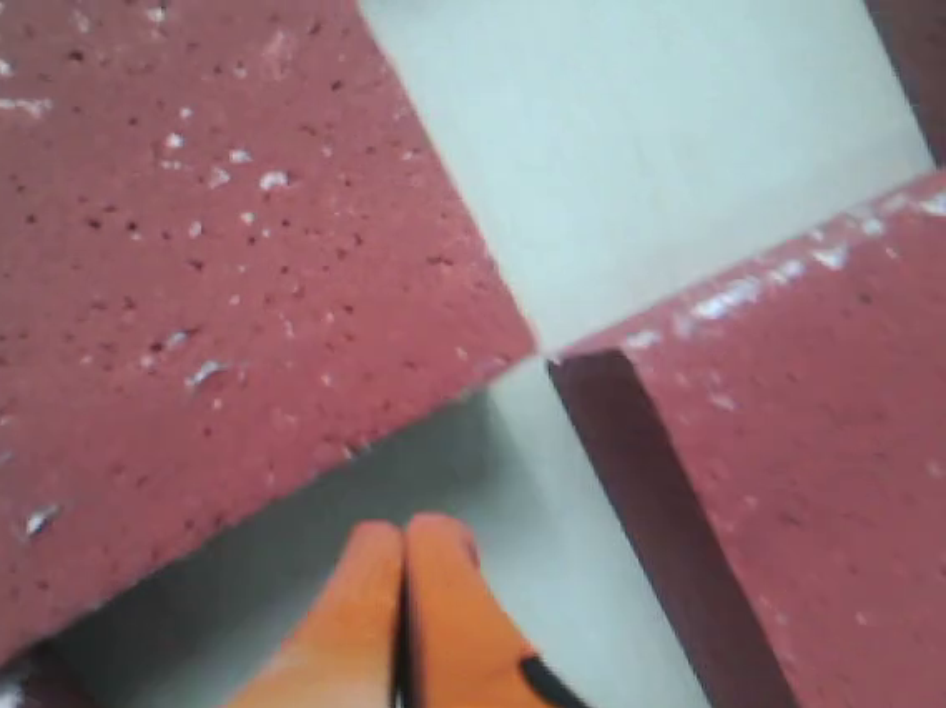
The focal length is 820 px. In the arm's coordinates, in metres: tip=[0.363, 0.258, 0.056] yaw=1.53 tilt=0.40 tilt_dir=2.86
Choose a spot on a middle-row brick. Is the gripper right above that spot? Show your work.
Middle-row brick: at (812, 497)
Where the gripper would land: (372, 509)
Gap right in the picture: about 0.080 m
Gap up in the picture: about 0.009 m
Picture right, in the arm's axes = (cos(yaw), sin(yaw)) = (cos(1.53), sin(1.53)) = (0.041, 0.999)
Picture up, in the arm's axes = (-sin(yaw), cos(yaw)) = (-0.999, 0.041)
Move = gap right * picture right + gap up * picture up = 0.080 * (0.041, 0.999) + 0.009 * (-0.999, 0.041) = (-0.006, 0.080) m
Goal = tip + move = (0.363, 0.258) + (-0.006, 0.080) = (0.357, 0.338) m
Distance to move = sqrt((-0.006)^2 + 0.080^2) = 0.080 m
Lined up (within 0.02 m)? 0.080 >= 0.02, so no
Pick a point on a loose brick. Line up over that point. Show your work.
Loose brick: at (167, 283)
Where the gripper would land: (372, 509)
Gap right in the picture: about -0.039 m
Gap up in the picture: about 0.044 m
Picture right, in the arm's axes = (cos(yaw), sin(yaw)) = (cos(1.53), sin(1.53)) = (0.041, 0.999)
Picture up, in the arm's axes = (-sin(yaw), cos(yaw)) = (-0.999, 0.041)
Move = gap right * picture right + gap up * picture up = -0.039 * (0.041, 0.999) + 0.044 * (-0.999, 0.041) = (-0.046, -0.037) m
Goal = tip + move = (0.363, 0.258) + (-0.046, -0.037) = (0.317, 0.221) m
Distance to move = sqrt((-0.046)^2 + (-0.037)^2) = 0.059 m
Lined up already (within 0.02 m)? 0.059 >= 0.02, so no
